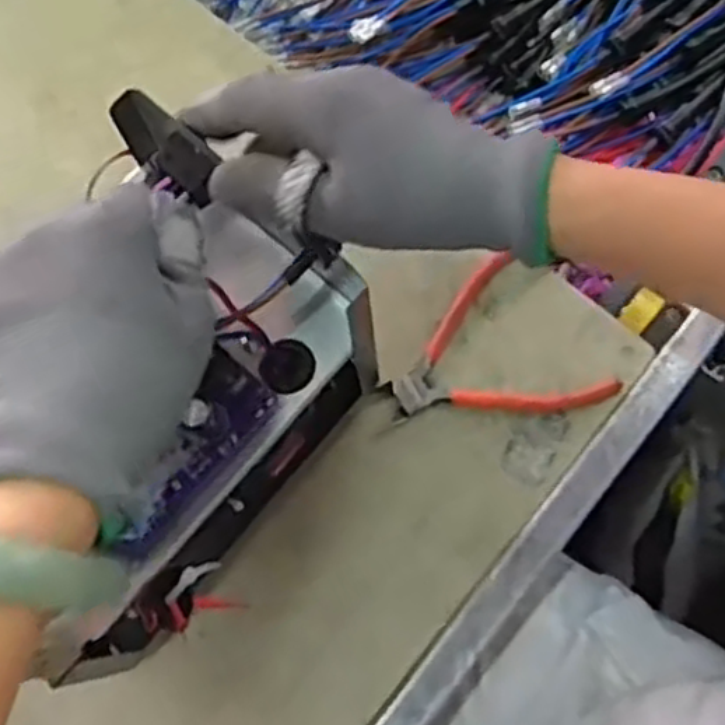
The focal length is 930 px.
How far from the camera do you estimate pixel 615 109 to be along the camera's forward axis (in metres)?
0.657

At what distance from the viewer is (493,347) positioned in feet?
1.905

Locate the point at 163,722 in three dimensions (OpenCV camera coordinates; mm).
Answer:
(-110, 197, 552)

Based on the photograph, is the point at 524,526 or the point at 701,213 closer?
the point at 701,213

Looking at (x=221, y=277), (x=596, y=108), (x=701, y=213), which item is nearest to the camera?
(x=701, y=213)

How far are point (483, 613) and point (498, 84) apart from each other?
1.294ft

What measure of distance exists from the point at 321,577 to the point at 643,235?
0.287 meters

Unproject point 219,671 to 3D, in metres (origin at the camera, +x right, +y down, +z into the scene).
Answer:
(-0.080, 0.170, 0.552)

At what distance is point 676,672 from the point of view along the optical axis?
61.3cm

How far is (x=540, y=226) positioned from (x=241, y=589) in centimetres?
30.0

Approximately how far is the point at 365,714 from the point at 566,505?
0.156 meters

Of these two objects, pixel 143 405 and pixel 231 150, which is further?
pixel 231 150

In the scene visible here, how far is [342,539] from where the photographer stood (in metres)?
0.548

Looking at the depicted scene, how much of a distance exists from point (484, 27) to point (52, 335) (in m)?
0.488

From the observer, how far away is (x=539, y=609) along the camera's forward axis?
26.14 inches

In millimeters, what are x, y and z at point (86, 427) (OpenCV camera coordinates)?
(-86, 19, 297)

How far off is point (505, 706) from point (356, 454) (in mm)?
200

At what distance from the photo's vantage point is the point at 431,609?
538 mm

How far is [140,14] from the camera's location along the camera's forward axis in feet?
2.135

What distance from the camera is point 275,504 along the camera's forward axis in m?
0.554

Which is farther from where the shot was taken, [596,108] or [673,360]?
[596,108]

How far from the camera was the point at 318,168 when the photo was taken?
1.182 feet

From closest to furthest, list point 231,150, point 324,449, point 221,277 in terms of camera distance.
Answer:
1. point 231,150
2. point 221,277
3. point 324,449
